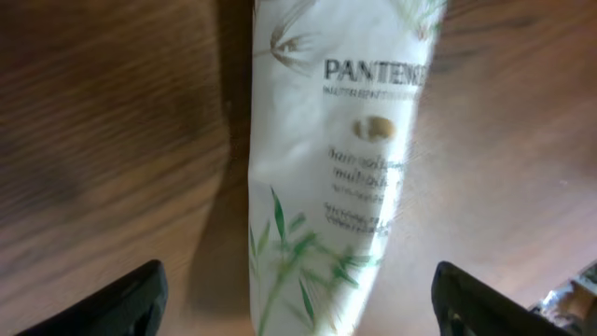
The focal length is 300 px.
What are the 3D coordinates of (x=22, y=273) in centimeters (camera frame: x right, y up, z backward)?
(-10.0, -3.9, -11.0)

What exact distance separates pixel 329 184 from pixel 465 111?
0.10 meters

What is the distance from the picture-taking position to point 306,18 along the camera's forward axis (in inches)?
3.40

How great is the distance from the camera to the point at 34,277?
4.41 inches

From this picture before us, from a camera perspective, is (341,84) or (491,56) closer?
(341,84)

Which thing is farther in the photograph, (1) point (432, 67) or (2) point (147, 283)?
(1) point (432, 67)

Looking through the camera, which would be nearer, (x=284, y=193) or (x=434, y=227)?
(x=284, y=193)

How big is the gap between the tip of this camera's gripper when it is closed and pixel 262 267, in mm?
33

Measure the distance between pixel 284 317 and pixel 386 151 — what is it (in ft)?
0.27

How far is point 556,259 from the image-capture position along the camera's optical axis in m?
0.32

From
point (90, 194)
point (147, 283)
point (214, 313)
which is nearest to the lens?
point (147, 283)

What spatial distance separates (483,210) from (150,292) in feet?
0.71

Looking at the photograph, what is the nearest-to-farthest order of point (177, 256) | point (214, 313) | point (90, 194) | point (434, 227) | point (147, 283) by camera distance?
1. point (147, 283)
2. point (90, 194)
3. point (177, 256)
4. point (214, 313)
5. point (434, 227)

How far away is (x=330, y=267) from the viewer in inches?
4.31

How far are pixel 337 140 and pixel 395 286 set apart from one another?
164 millimetres

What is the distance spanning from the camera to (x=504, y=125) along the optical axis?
0.588 feet

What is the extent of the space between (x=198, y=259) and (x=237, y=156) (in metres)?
0.05

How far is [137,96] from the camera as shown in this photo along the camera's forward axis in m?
0.10

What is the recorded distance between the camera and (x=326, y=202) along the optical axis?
0.10 meters

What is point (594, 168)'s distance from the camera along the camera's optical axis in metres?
0.25

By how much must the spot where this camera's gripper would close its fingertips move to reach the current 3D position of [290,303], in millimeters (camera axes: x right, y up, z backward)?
(-2, -20, -26)

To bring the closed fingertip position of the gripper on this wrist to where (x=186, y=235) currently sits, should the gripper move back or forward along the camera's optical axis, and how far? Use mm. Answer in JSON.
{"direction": "forward", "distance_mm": 34}

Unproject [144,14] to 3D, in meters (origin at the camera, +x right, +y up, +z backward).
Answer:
(-0.045, 0.045, -0.088)

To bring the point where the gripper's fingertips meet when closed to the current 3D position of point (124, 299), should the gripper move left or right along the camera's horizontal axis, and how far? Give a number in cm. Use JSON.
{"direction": "left", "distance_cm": 4.2}

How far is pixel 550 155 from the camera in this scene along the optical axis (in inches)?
8.48

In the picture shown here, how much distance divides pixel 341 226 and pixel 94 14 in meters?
0.10

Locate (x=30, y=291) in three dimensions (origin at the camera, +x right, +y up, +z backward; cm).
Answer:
(-10.1, -4.7, -11.4)
